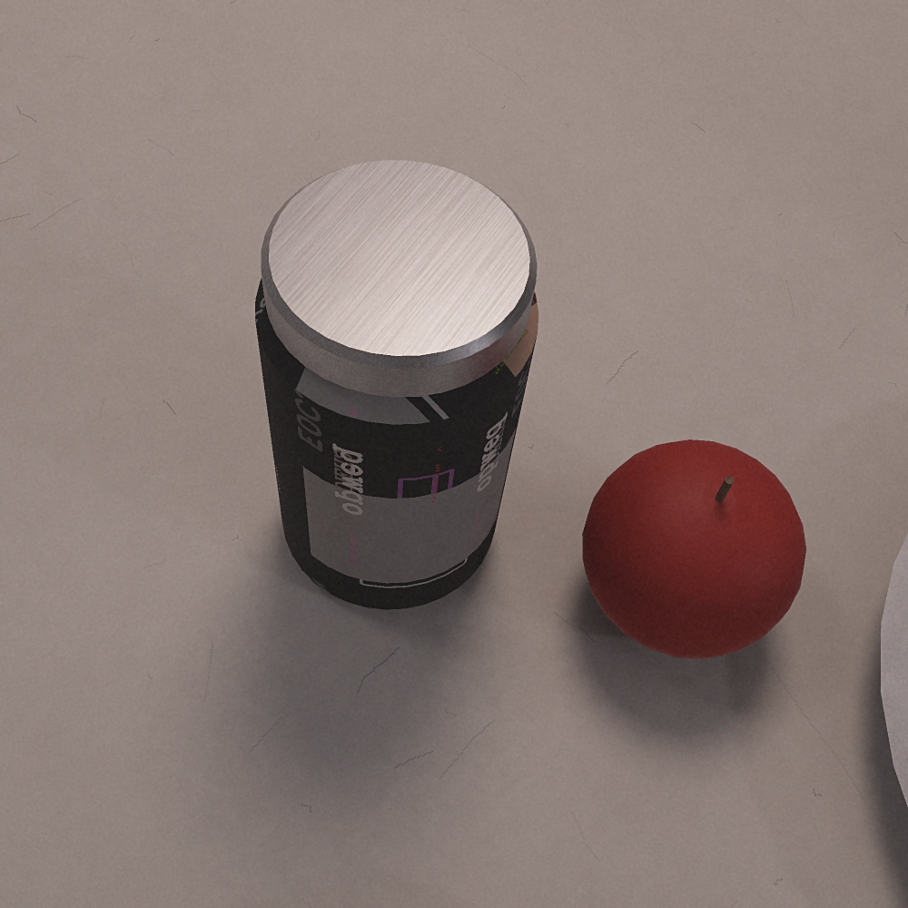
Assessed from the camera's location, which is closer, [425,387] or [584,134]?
[425,387]

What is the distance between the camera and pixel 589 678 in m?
0.341

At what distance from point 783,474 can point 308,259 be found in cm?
20.9

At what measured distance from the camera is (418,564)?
1.042ft

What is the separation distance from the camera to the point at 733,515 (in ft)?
1.001

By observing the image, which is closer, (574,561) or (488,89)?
(574,561)

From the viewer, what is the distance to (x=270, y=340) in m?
0.261

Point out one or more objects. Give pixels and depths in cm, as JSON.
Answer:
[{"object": "jar", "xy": [394, 374], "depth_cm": 24.1}]

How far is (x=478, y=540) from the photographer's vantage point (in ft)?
1.083

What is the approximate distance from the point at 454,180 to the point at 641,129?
0.780ft

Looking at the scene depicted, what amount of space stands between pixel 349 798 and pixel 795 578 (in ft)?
0.474

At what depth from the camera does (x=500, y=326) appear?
0.807 ft

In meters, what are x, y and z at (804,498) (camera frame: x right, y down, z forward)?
(0.124, 0.016, 0.382)

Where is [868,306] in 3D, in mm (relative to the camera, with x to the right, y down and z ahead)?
(165, -59, 433)

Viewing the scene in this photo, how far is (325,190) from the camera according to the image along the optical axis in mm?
264

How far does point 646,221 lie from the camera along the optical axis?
1.473 feet

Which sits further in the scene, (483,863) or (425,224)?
(483,863)

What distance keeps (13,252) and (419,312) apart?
239 millimetres
